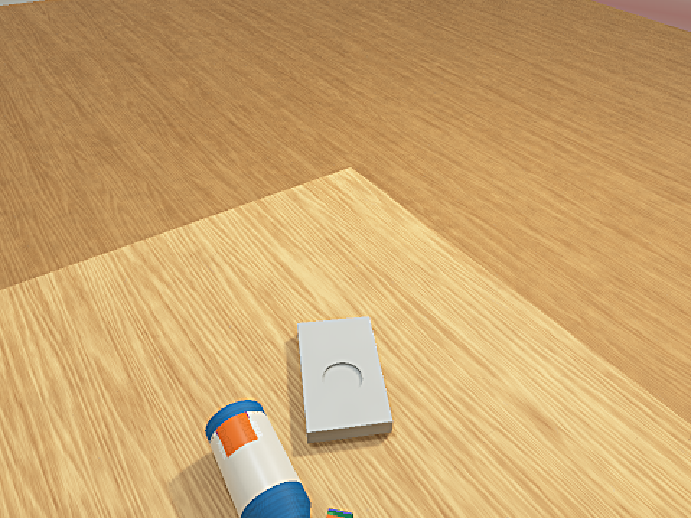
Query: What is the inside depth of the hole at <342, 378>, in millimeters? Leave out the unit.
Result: 4
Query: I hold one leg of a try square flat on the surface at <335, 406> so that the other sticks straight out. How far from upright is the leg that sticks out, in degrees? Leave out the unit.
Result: 0
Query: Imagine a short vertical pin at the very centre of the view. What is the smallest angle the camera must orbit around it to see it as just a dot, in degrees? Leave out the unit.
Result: 49
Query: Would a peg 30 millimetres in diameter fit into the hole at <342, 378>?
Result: Yes
